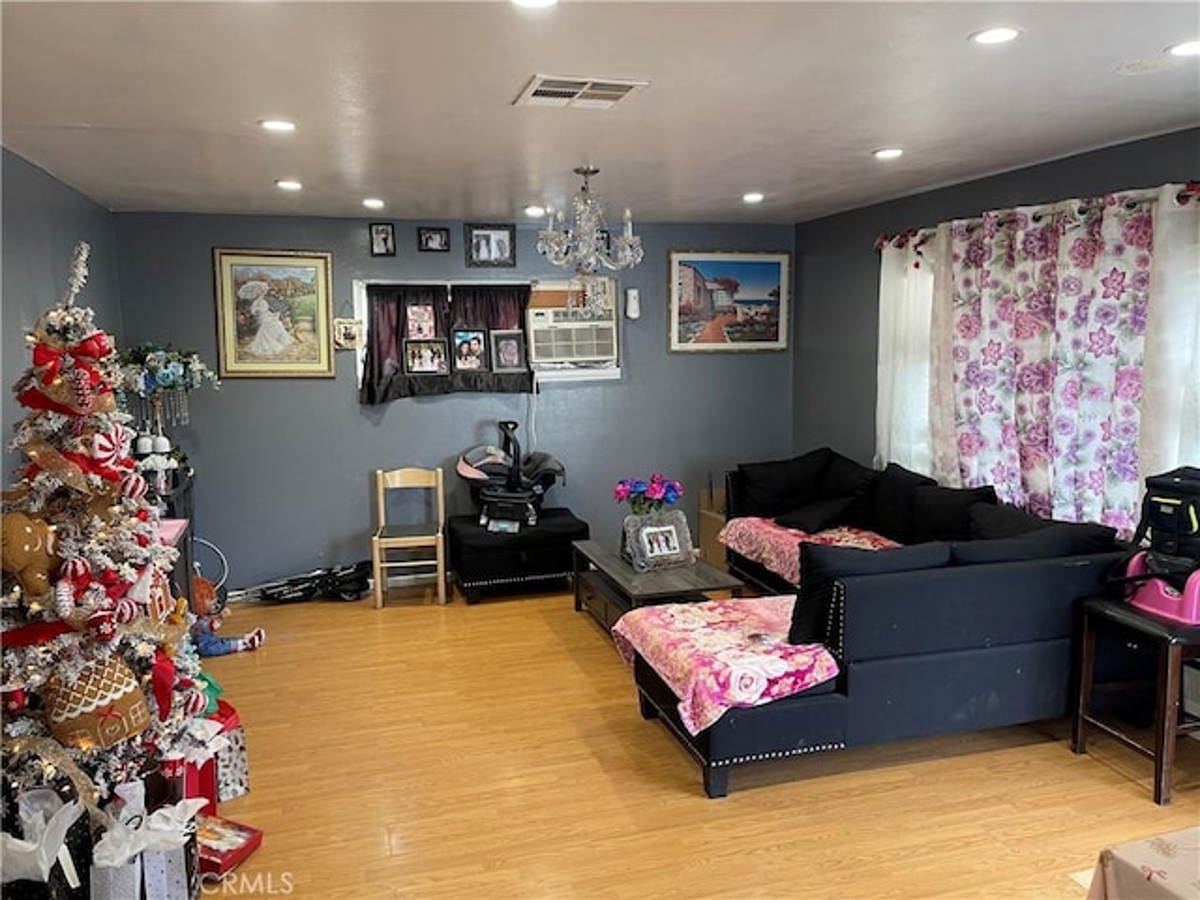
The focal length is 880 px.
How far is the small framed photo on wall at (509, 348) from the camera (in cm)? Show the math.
Endpoints: (508, 329), (508, 372)
Physical size ≈ 30.5 cm
Size in the image = 372 - 329 = 43 px
Depth = focal length · physical size / size in the image = 880 · 30.5 / 43 = 624.2 cm
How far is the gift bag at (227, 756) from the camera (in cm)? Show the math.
Endpoints: (223, 699), (233, 800)
Physical size ≈ 37.6 cm
Size in the image = √((233 - 223)² + (800 - 699)²) = 101 px
Depth = focal length · physical size / size in the image = 880 · 37.6 / 101 = 327.6 cm
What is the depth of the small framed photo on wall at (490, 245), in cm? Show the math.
Endpoints: (465, 245), (516, 245)
Physical size ≈ 35.3 cm
Size in the image = 516 - 465 = 51 px
Depth = focal length · physical size / size in the image = 880 · 35.3 / 51 = 609.1 cm
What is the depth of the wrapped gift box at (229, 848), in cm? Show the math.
Endpoints: (217, 816), (217, 882)
Physical size ≈ 21.2 cm
Size in the image = 882 - 816 = 66 px
Depth = focal length · physical size / size in the image = 880 · 21.2 / 66 = 282.7 cm
